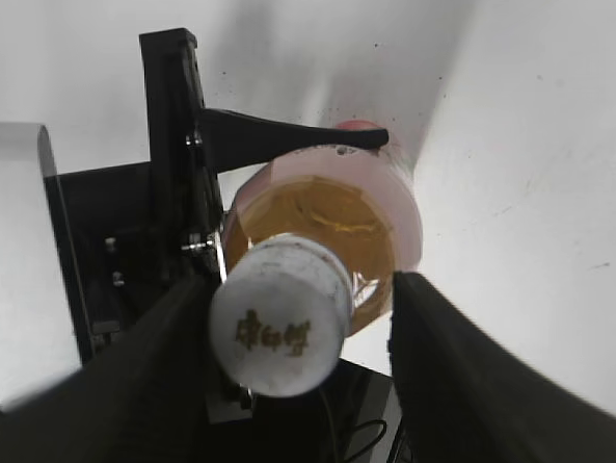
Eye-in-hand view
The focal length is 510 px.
From the lens, point [123, 323] is about 17.2 cm away.
Between point [151, 228] and point [582, 294], the one closer to the camera is point [151, 228].
The actual distance between point [295, 13] and point [62, 362] is close to 23.7 cm.
From where the picture was taken, point [34, 336] is about 11.8 cm away.
Seen from the camera, point [295, 13] lies at a depth of 29.1 cm.
